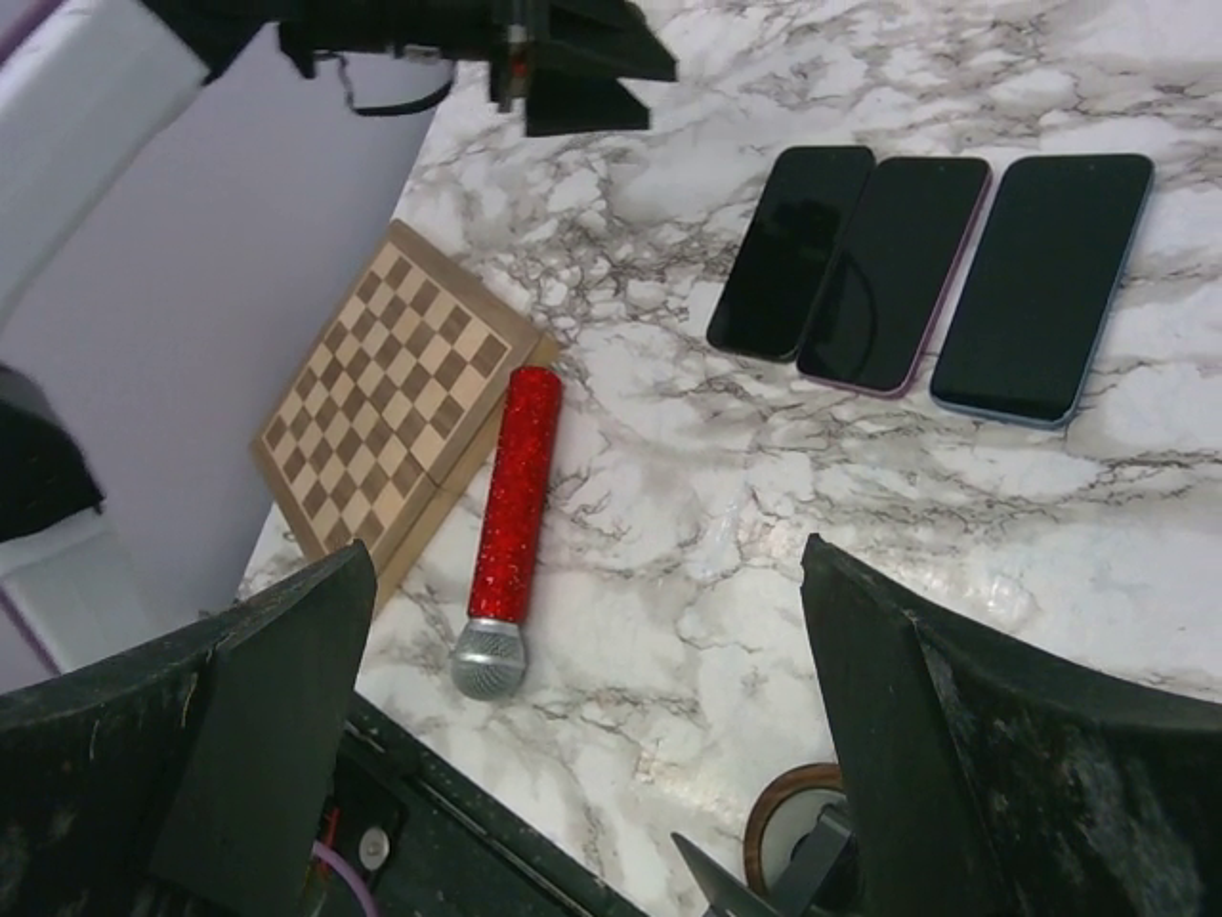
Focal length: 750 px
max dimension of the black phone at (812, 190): 148mm
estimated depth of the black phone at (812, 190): 483mm
